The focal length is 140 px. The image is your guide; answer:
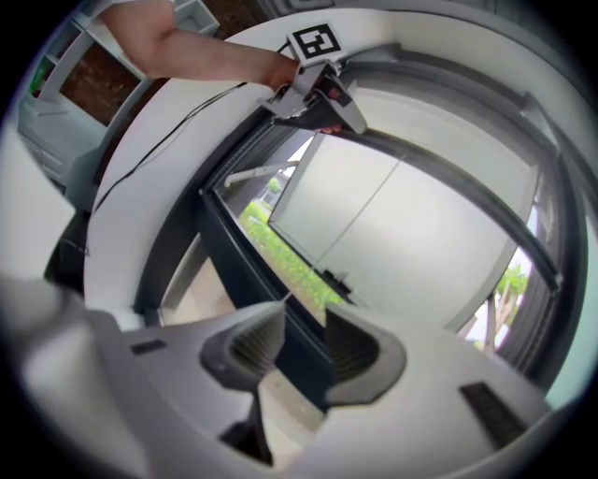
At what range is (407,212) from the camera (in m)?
0.369

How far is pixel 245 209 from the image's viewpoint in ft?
2.080

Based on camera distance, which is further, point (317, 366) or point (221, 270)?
point (221, 270)

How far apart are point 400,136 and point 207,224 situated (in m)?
0.658

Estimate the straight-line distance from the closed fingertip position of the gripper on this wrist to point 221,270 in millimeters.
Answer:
213

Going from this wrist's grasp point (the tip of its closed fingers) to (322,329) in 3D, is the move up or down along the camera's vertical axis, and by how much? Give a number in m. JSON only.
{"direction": "down", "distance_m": 0.073}

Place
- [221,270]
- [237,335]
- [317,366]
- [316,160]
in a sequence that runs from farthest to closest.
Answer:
[316,160] → [221,270] → [317,366] → [237,335]

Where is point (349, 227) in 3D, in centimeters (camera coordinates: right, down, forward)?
(16.6, -2.6, 46.9)

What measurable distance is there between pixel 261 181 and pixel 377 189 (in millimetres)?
451

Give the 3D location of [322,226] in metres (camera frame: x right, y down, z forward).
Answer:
(0.080, -0.032, 0.527)

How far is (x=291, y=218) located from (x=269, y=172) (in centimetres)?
21.4

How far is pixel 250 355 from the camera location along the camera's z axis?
0.070m

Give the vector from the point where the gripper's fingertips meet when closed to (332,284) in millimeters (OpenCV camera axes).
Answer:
(109, 113, 347)

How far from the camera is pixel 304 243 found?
0.568m

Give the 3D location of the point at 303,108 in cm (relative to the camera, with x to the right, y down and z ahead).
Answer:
(0.2, -20.1, 18.0)

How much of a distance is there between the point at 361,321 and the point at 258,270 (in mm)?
185

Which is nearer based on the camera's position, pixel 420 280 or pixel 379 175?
pixel 420 280

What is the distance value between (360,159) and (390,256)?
0.352m

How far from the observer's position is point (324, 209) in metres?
0.527

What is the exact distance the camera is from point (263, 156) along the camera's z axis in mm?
463

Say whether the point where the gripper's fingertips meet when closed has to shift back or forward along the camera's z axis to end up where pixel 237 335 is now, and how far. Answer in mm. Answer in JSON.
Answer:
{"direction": "back", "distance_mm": 45}

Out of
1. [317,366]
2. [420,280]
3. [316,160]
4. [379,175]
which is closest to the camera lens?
[317,366]

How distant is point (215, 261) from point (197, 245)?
31.4 centimetres

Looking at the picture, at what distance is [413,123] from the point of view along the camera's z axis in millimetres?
336

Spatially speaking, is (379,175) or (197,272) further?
(197,272)

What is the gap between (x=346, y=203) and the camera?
1.577 ft

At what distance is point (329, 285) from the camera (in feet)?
1.501
